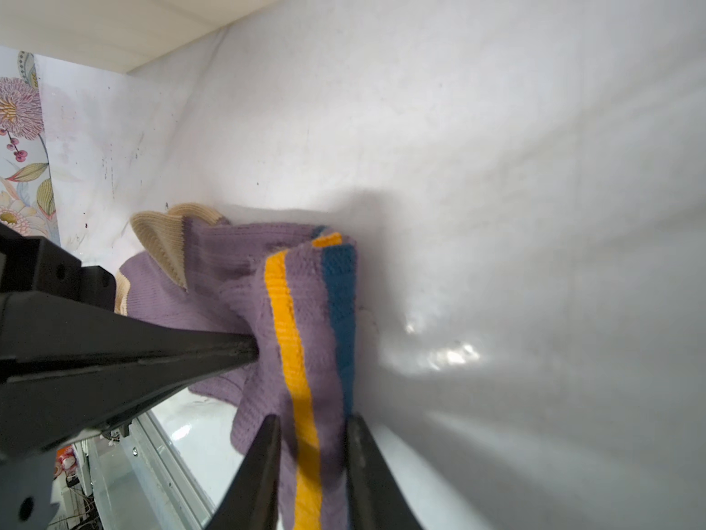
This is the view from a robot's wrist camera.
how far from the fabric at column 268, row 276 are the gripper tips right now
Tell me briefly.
Roughly 5 centimeters.
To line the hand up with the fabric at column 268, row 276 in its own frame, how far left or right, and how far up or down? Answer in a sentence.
Go 1 centimeter to the left and 4 centimeters up.
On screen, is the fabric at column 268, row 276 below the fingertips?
No.
